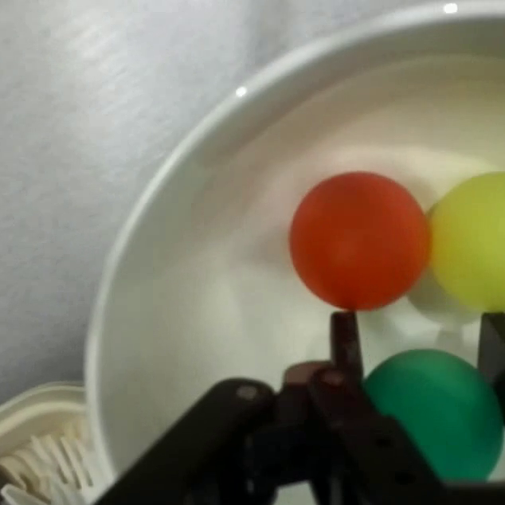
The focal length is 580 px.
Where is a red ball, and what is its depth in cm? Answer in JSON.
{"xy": [360, 240], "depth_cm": 16.3}
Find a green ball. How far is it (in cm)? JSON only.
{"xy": [441, 416], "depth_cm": 15.0}
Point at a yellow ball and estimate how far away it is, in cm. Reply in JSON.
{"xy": [502, 240], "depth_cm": 16.5}
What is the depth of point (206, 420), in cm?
11.0
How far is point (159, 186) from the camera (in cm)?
11.9
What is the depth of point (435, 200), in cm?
18.4
